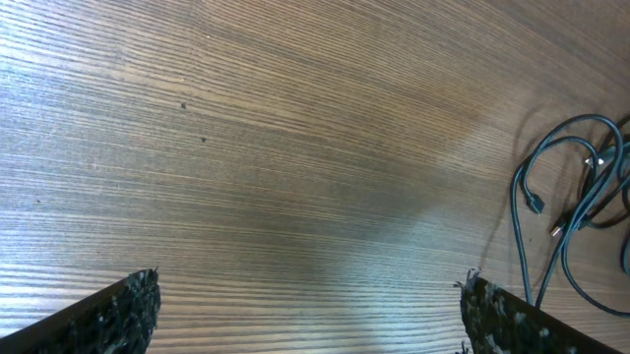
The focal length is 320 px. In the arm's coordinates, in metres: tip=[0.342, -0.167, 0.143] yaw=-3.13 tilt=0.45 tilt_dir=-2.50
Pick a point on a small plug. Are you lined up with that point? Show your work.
Small plug: pixel (535, 202)
Going straight down, the gripper lands at: (238, 184)
Error right in the picture ≈ 0.328 m
Error up in the picture ≈ -0.044 m
Picture right, in the arm's axes = (cos(yaw), sin(yaw)) = (cos(-3.13), sin(-3.13)) = (-1.000, -0.012)
Picture up, in the arm's axes = (-sin(yaw), cos(yaw)) = (0.012, -1.000)
Move = error right · picture right + error up · picture up = 0.328 · (-1.000, -0.012) + (-0.044) · (0.012, -1.000) = (-0.329, 0.040) m
New position = tip + move = (0.342, -0.167) + (-0.329, 0.040) = (0.013, -0.127) m
Length of the move = √((-0.329)² + 0.040²) = 0.331 m
Lined up (within 0.02 m)? 0.331 ≥ 0.02, so no
